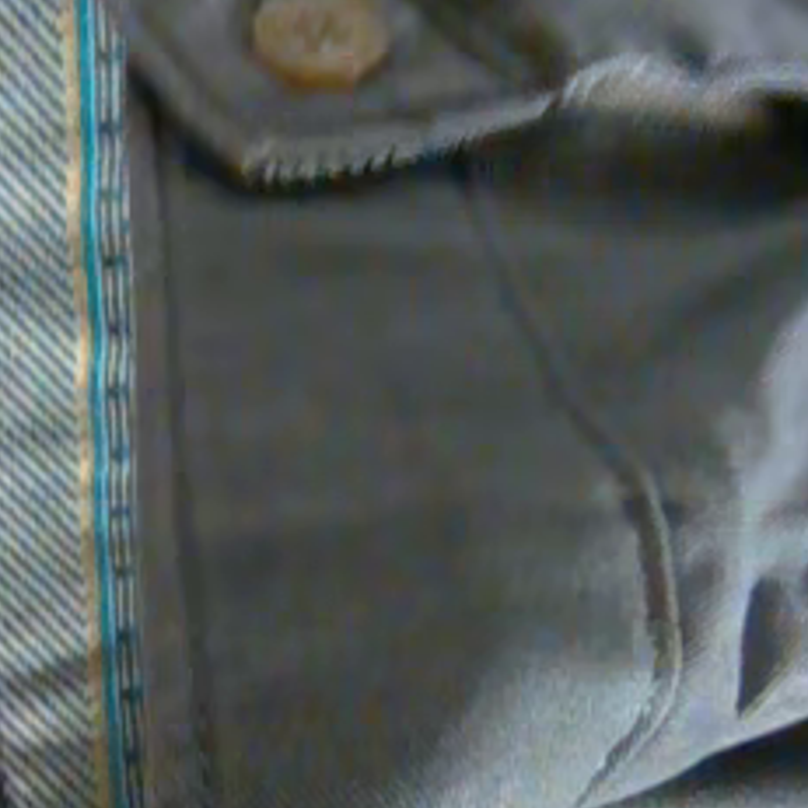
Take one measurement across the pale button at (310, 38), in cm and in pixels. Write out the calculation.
True span ≈ 2.1 cm
Edges: (253, 38), (386, 38)
Apparent span = 386 - 253 = 133 px
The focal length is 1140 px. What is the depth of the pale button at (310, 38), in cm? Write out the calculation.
Distance from the camera = focal length * true span / apparent span = 1140 * 2.1 / 133 = 18.0 cm
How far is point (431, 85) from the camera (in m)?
0.179
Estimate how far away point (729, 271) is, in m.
0.197
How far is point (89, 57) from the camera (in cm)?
15.8
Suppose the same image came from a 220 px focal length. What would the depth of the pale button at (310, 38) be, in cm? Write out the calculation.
Distance from the camera = focal length * true span / apparent span = 220 * 2.1 / 133 = 3.5 cm
